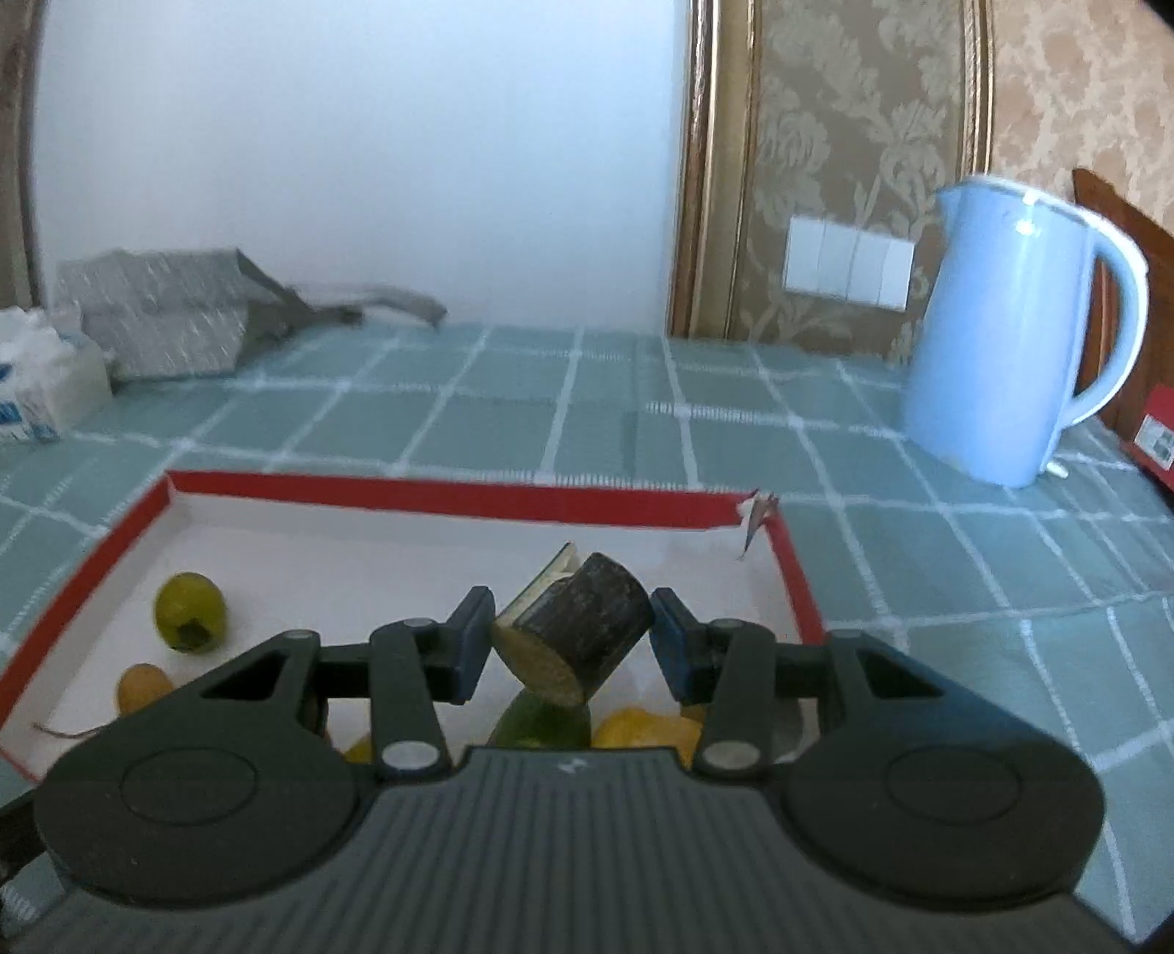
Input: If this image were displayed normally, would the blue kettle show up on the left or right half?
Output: right
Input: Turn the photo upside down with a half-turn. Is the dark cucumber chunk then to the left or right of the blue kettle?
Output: right
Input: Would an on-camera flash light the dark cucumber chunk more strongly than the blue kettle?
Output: yes
